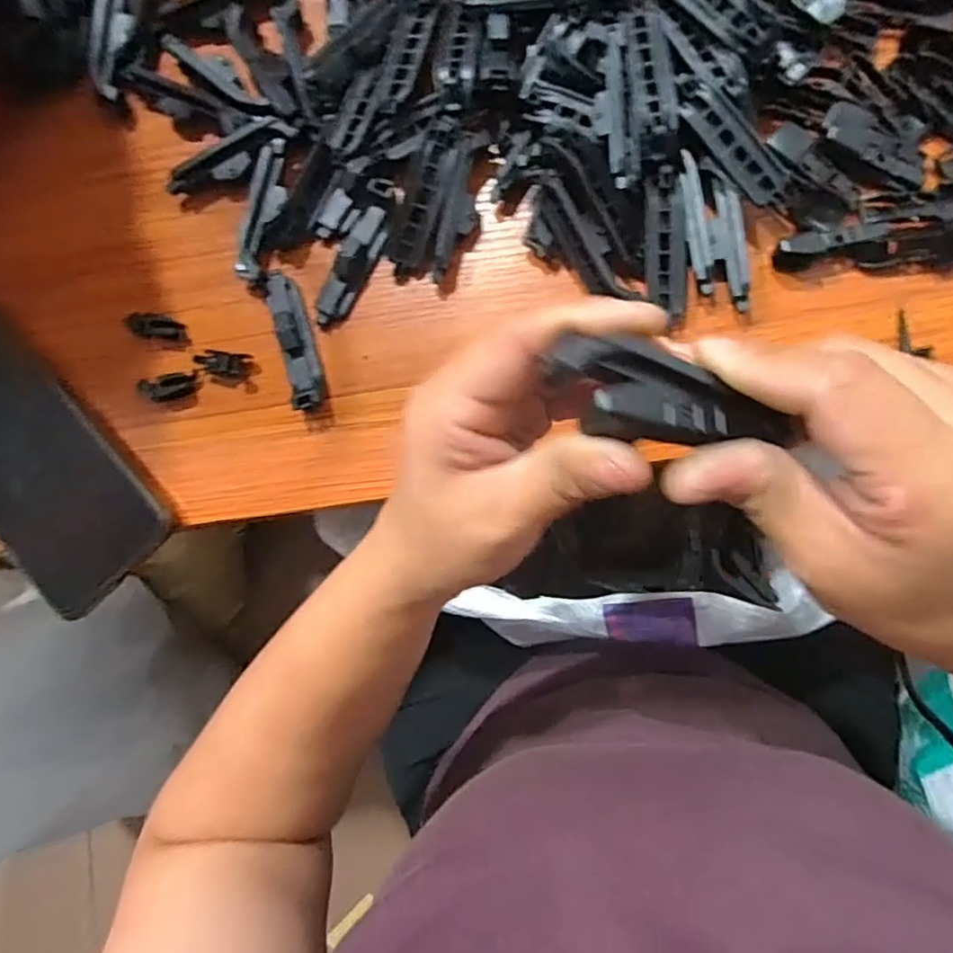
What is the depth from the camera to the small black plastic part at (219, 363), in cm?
32.9
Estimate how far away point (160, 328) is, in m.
0.324
